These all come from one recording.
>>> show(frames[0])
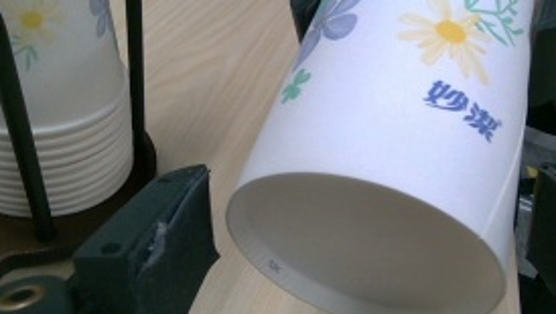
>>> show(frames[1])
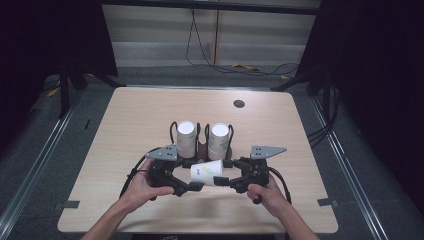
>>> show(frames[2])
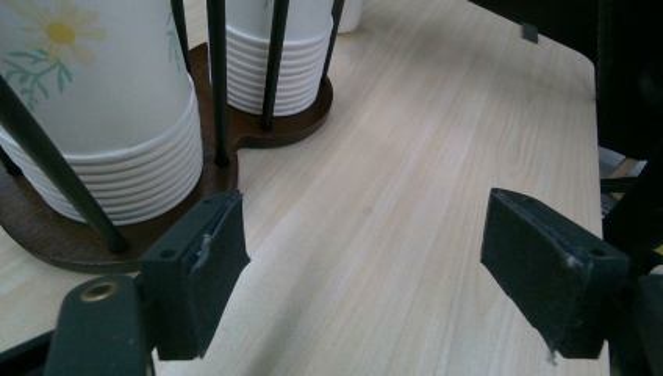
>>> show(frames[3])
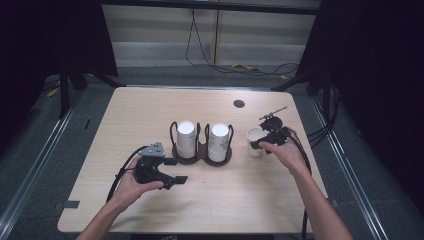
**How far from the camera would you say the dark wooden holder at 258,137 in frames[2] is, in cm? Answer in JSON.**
{"result_cm": 20.5}

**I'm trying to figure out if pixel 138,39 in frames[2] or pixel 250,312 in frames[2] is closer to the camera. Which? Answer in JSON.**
{"result": "pixel 138,39 in frames[2]"}

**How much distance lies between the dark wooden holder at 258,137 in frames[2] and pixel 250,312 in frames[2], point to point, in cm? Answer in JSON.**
{"result_cm": 10.1}

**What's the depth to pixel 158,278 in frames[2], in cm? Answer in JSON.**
{"result_cm": 6.4}

